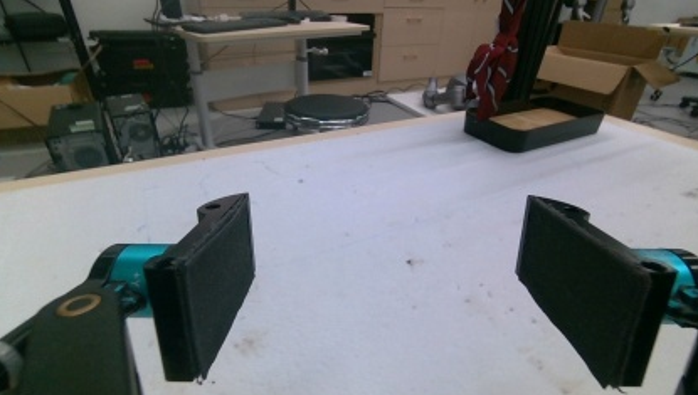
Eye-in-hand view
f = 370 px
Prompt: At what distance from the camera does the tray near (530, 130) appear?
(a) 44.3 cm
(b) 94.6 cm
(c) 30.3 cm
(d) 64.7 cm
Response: a

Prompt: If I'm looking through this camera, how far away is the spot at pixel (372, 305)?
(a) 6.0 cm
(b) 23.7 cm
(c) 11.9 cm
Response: b

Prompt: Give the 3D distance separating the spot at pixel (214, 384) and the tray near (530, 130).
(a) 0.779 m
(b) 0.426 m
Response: b

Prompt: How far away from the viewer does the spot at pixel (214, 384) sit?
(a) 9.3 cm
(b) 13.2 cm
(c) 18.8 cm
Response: c

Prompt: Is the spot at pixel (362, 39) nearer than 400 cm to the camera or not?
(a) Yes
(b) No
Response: a

